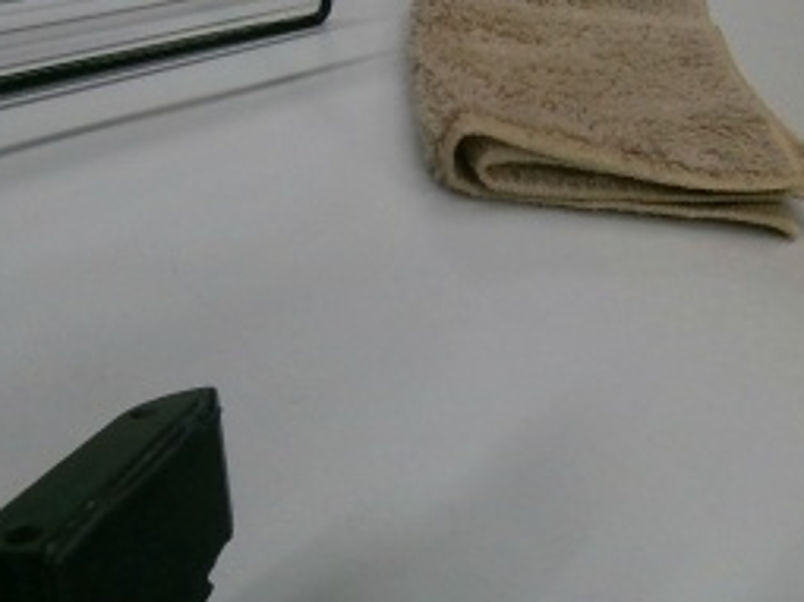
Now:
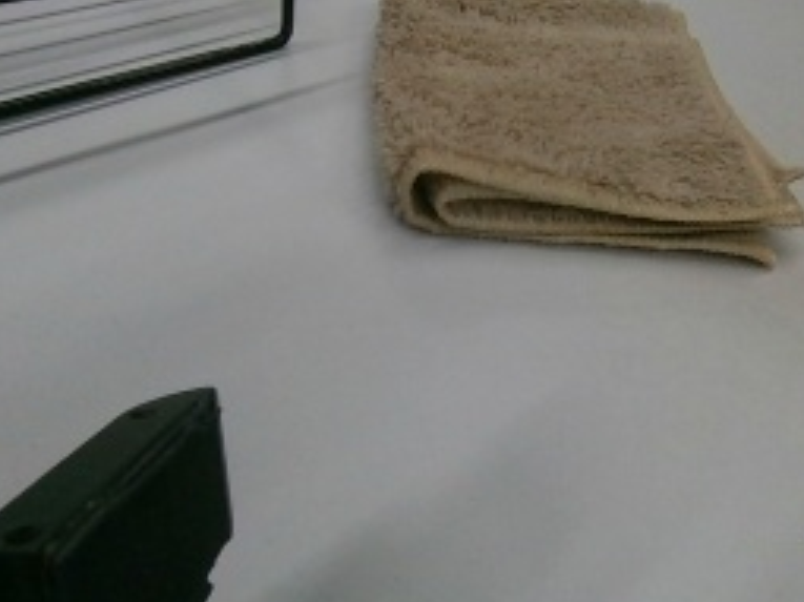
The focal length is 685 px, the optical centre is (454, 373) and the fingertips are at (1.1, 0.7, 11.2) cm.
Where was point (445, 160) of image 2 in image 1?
[487, 124]
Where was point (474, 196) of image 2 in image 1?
[514, 161]
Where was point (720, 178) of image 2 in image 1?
[746, 150]
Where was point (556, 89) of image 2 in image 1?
[587, 66]
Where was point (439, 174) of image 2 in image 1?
[481, 137]
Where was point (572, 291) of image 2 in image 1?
[606, 254]
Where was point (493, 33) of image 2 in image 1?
[525, 13]
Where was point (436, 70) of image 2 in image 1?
[473, 46]
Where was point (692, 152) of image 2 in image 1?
[718, 126]
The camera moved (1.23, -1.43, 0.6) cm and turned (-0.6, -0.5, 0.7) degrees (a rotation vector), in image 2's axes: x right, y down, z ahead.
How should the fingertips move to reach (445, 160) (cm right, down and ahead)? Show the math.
In image 1: (487, 124)
Lens distortion: small
Corrected for the turn = (487, 124) rotated by (0.6, 0.5, -0.7) degrees = (490, 115)
Disparity in x = 490 - 445 = 45 px
Pixels from centre = 490 - 454 = 36 px
Depth = (focal length · move right - pixels from centre · move ahead) / disparity = (685 · 1.23 - 36 · 0.6) / 45 = (842.55 - 21.6) / 45 = 820.95 / 45 = 18.2 cm
Right of the camera = (x - centre x) · depth / focal length = (445 - 454) · 18.2 / 685 = -0.2 cm
Down from the camera = (y - centre y) · depth / focal length = (160 - 373) · 18.2 / 685 = -5.7 cm
Offset = (right, down, depth) - fingertips = (-0.2, -5.7, 18.2) - (1.1, 0.7, 11.2) = (-1.3, -6.4, 7.0) cm
Between the fingers? no
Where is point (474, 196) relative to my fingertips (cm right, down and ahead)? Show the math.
In image 1: (514, 161)
Lens distortion: small
Corrected for the turn = (514, 161) rotated by (0.6, 0.5, -0.7) degrees = (518, 152)
Disparity in x = 518 - 474 = 44 px
Pixels from centre = 518 - 454 = 64 px
Depth = (focal length · move right - pixels from centre · move ahead) / disparity = (685 · 1.23 - 64 · 0.6) / 44 = (842.55 - 38.4) / 44 = 804.15 / 44 = 18.3 cm
Right of the camera = (x - centre x) · depth / focal length = (474 - 454) · 18.3 / 685 = 0.5 cm
Down from the camera = (y - centre y) · depth / focal length = (196 - 373) · 18.3 / 685 = -4.7 cm
Offset = (right, down, depth) - fingertips = (0.5, -4.7, 18.3) - (1.1, 0.7, 11.2) = (-0.6, -5.4, 7.1) cm
Between the fingers? no
